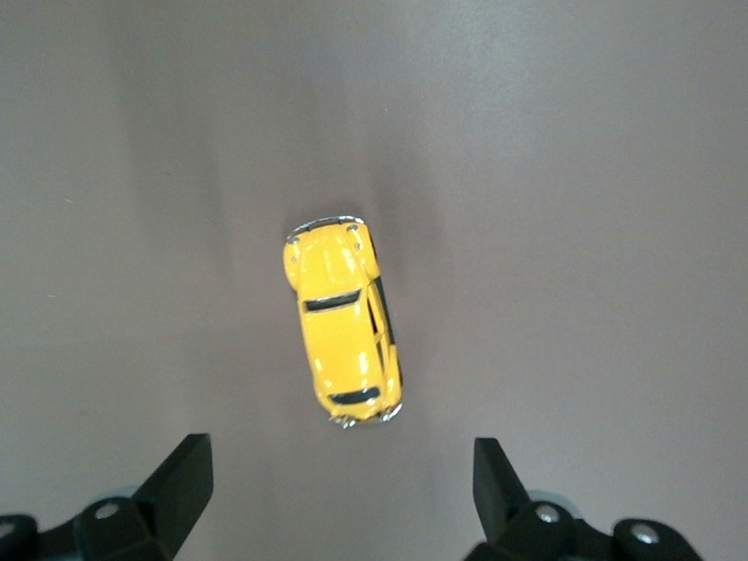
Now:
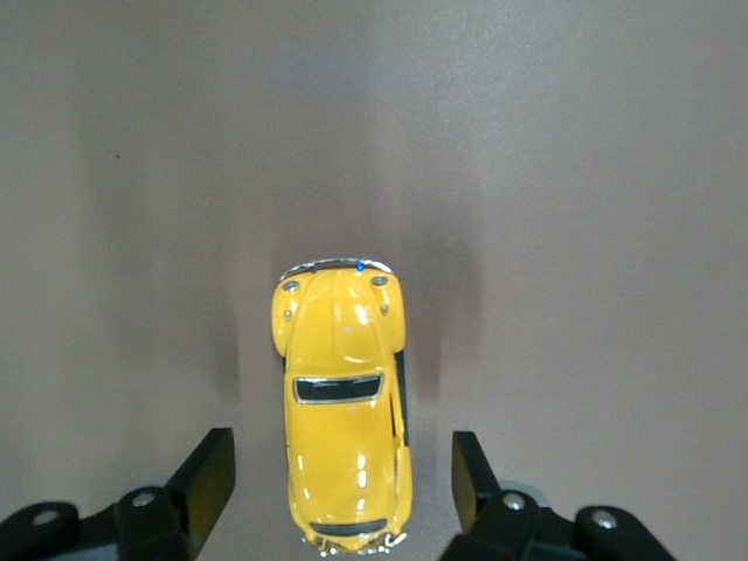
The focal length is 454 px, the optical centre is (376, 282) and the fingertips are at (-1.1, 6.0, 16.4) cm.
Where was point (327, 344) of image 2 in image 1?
[322, 275]
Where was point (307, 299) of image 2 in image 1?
[306, 248]
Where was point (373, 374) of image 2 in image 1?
[354, 290]
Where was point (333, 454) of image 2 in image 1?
[335, 344]
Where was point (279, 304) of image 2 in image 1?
[288, 254]
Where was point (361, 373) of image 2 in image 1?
[346, 290]
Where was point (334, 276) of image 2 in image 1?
[323, 230]
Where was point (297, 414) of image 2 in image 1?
[307, 321]
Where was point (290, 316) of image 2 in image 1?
[295, 260]
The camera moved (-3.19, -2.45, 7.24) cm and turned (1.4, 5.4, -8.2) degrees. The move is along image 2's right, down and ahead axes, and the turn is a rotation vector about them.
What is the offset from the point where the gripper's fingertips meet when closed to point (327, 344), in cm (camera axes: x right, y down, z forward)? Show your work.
In image 1: (322, 275)
Lens distortion: small
Corrected for the turn = (322, 275) rotated by (-1.4, -5.4, 8.2) degrees = (279, 275)
Shift in y = 275 − 344 = -69 px
Pixels from centre = 275 − 282 = -7 px
Depth = (focal length × move down − pixels from centre × move ahead) ÷ shift = (454 × (-2.45) − (-7) × 7.24) ÷ (-69) = (-1112.3 − (-50.68)) ÷ (-69) = -1061.62 ÷ (-69) = 15.4 cm
Right of the camera = (x − centre x) × depth ÷ focal length = (327 − 376) × 15.4 ÷ 454 = -1.7 cm
Down from the camera = (y − centre y) × depth ÷ focal length = (344 − 282) × 15.4 ÷ 454 = 2.1 cm
Offset = (right, down, depth) − fingertips = (-1.7, 2.1, 15.4) − (-1.1, 6.0, 16.4) = (-0.6, -3.9, -1.0) cm
If I closed now, would that point be between the fingertips? no
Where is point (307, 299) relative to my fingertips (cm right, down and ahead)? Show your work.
In image 1: (306, 248)
Lens distortion: small
Corrected for the turn = (306, 248) rotated by (-1.4, -5.4, 8.2) degrees = (267, 246)
Shift in y = 246 − 299 = -53 px
Pixels from centre = 246 − 282 = -36 px
Depth = (focal length × move down − pixels from centre × move ahead) ÷ shift = (454 × (-2.45) − (-36) × 7.24) ÷ (-53) = (-1112.3 − (-260.64)) ÷ (-53) = -851.66 ÷ (-53) = 16.1 cm
Right of the camera = (x − centre x) × depth ÷ focal length = (307 − 376) × 16.1 ÷ 454 = -2.4 cm
Down from the camera = (y − centre y) × depth ÷ focal length = (299 − 282) × 16.1 ÷ 454 = 0.6 cm
Offset = (right, down, depth) − fingertips = (-2.4, 0.6, 16.1) − (-1.1, 6.0, 16.4) = (-1.3, -5.4, -0.3) cm
If I closed now, would that point be between the fingertips? no
